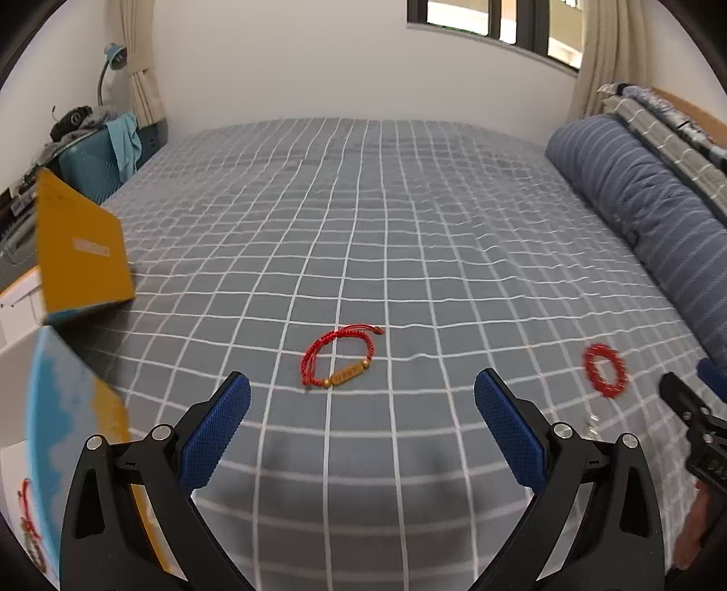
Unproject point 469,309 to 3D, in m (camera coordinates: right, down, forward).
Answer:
(0.119, 0.012, 0.294)

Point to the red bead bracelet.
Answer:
(605,371)

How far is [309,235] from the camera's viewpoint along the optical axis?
0.401m

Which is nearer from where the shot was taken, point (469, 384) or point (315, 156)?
point (469, 384)

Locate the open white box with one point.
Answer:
[68, 409]

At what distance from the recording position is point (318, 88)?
2.510 ft

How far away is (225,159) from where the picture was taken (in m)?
0.672

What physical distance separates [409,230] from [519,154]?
648 millimetres

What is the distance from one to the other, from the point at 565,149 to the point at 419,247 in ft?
2.392

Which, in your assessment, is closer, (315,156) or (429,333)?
(429,333)

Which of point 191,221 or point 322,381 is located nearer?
point 322,381

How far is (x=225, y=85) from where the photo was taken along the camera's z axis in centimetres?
72.1

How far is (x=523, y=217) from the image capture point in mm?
485

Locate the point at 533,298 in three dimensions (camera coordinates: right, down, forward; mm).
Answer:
(220, -1, 311)

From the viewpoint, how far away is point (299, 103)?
0.803m

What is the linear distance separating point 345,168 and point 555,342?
56.6 centimetres

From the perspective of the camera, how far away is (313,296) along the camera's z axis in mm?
303

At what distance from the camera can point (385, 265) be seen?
351mm

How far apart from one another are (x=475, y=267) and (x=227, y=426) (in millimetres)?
348
